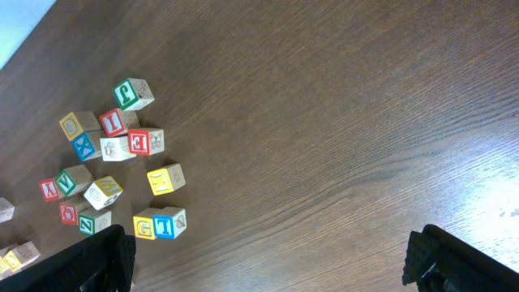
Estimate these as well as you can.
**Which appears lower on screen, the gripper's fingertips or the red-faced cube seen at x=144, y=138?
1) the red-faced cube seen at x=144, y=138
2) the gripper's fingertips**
2

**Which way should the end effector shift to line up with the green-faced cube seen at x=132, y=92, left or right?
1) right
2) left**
2

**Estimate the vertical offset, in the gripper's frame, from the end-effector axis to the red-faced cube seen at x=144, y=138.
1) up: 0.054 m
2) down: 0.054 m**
2

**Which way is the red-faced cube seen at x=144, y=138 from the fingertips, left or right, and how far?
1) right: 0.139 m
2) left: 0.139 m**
2

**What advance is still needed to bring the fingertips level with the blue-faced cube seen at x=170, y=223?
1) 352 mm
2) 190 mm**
2

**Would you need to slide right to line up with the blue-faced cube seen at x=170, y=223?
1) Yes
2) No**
2

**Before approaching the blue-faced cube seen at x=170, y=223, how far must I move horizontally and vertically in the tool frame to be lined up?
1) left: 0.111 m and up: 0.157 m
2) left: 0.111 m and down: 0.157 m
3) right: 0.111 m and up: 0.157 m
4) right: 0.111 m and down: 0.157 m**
2

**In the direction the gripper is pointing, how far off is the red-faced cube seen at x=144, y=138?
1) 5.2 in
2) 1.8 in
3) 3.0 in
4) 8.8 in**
4

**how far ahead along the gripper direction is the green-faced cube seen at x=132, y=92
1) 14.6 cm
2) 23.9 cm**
2

